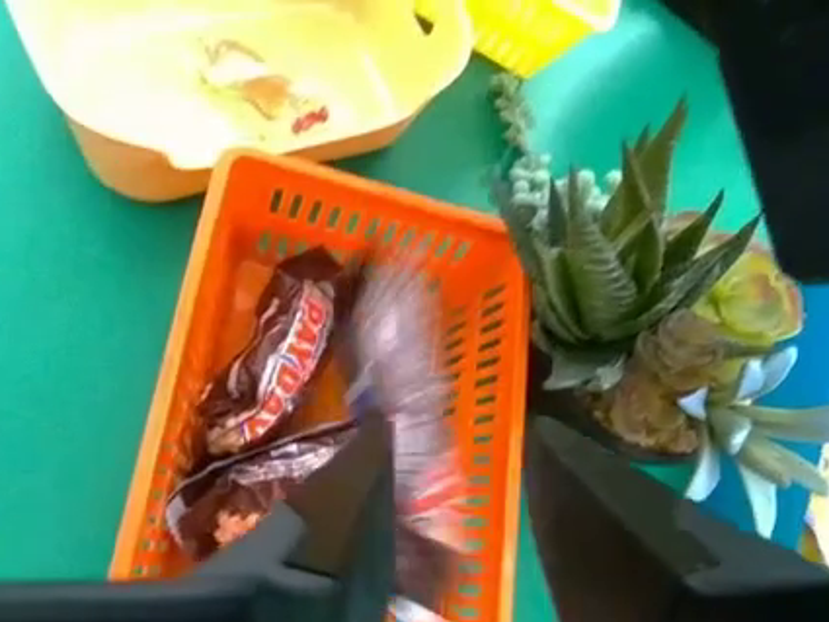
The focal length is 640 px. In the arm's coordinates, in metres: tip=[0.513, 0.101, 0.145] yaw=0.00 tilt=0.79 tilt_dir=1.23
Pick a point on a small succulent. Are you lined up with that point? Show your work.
Small succulent: pixel (629, 273)
Spot straight below the gripper: (302, 530)
Offset right in the picture ≈ 0.074 m
Offset up in the picture ≈ 0.066 m
Picture right, in the arm's axes = (cos(yaw), sin(yaw)) = (cos(0.00), sin(0.00)) = (1.000, 0.000)
Picture up, in the arm's axes = (-sin(yaw), cos(yaw)) = (0.000, 1.000)
Move = offset right * picture right + offset up * picture up = 0.074 * (1.000, 0.000) + 0.066 * (0.000, 1.000) = (0.074, 0.066) m
New position = tip + move = (0.513, 0.101) + (0.074, 0.066) = (0.587, 0.167) m
Length of the move = sqrt(0.074^2 + 0.066^2) = 0.099 m
Lined up (within 0.02 m)? 0.099 >= 0.02, so no
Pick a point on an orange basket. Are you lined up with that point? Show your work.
Orange basket: pixel (338, 195)
Spot straight below the gripper: (302, 530)
Offset right in the picture ≈ -0.005 m (as if seen from straight overhead; perspective puts the point's pixel right of the landing spot)
Offset up in the picture ≈ 0.103 m
Picture right, in the arm's axes = (cos(yaw), sin(yaw)) = (cos(0.00), sin(0.00)) = (1.000, 0.000)
Picture up, in the arm's axes = (-sin(yaw), cos(yaw)) = (0.000, 1.000)
Move = offset right * picture right + offset up * picture up = -0.005 * (1.000, 0.000) + 0.103 * (0.000, 1.000) = (-0.005, 0.103) m
New position = tip + move = (0.513, 0.101) + (-0.005, 0.103) = (0.508, 0.204) m
Length of the move = sqrt((-0.005)^2 + 0.103^2) = 0.103 m
Lined up (within 0.02 m)? 0.103 >= 0.02, so no
